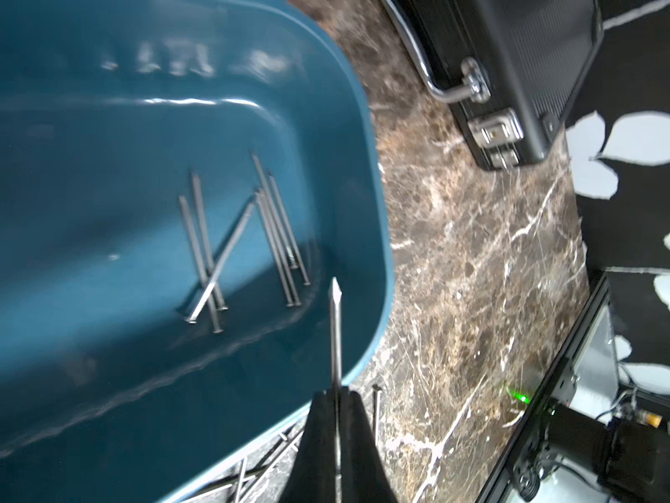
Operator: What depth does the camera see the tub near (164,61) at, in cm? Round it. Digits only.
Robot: 13
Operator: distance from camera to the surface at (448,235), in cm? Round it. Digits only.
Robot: 28
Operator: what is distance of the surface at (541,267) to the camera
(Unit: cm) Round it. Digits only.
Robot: 39
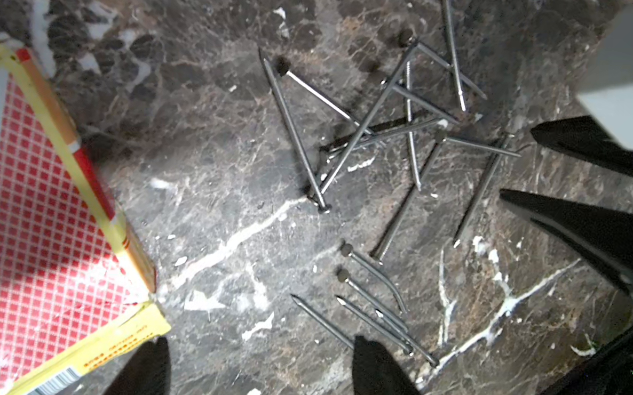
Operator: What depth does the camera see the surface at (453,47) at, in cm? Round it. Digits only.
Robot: 19
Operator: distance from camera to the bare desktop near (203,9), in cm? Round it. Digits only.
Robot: 12
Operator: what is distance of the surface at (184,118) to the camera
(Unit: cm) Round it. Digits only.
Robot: 13
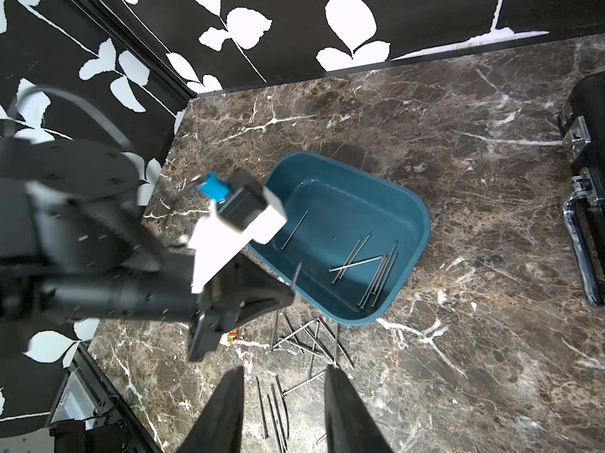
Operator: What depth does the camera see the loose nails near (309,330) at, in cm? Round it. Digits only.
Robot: 37
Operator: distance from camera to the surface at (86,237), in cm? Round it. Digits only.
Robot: 14
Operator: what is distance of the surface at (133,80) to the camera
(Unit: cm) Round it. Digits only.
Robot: 64
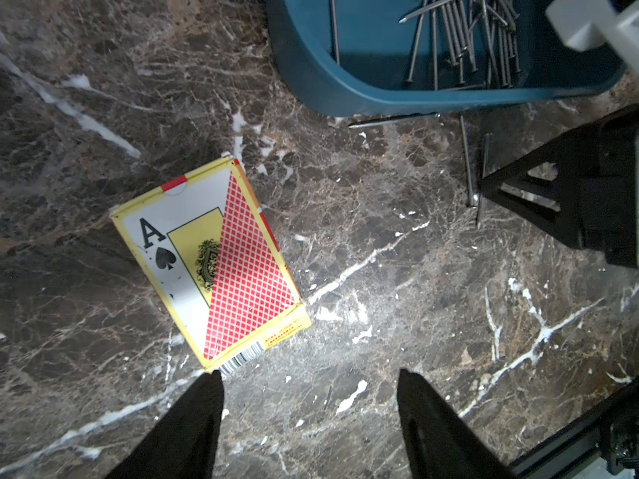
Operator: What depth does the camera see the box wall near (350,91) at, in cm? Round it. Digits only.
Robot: 11
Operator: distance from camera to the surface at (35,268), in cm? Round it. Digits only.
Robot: 13
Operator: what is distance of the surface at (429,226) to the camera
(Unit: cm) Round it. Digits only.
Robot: 22
